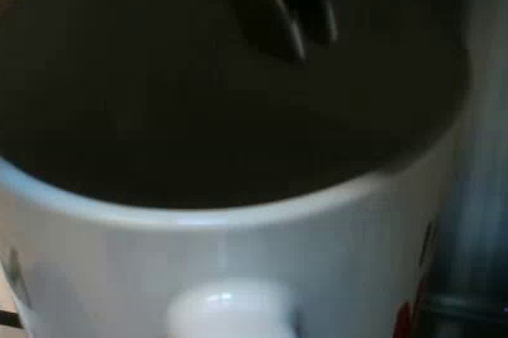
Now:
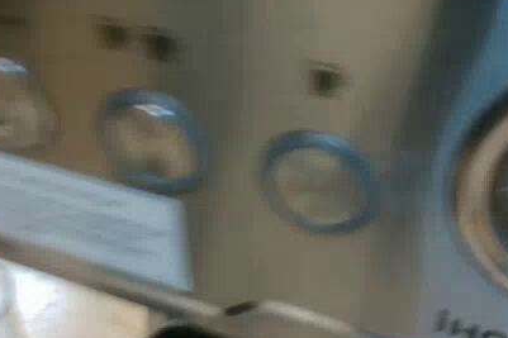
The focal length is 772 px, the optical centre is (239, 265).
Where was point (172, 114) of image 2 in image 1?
out of view
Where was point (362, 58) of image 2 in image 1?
out of view
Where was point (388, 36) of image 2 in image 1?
out of view
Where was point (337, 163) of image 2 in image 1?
out of view
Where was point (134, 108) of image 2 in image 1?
out of view
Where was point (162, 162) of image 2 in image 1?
out of view
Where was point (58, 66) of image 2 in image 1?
out of view
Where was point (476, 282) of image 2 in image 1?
out of view
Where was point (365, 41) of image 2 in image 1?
out of view
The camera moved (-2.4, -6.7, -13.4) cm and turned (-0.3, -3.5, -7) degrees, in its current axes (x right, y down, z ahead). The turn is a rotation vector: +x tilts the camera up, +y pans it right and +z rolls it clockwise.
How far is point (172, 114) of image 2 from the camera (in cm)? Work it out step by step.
Same point in image 1: out of view, so can't triangulate
Depth by eye ≈ 13.4 cm
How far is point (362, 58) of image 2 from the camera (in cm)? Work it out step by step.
Same point in image 1: out of view, so can't triangulate
Depth by eye ≈ 11.3 cm
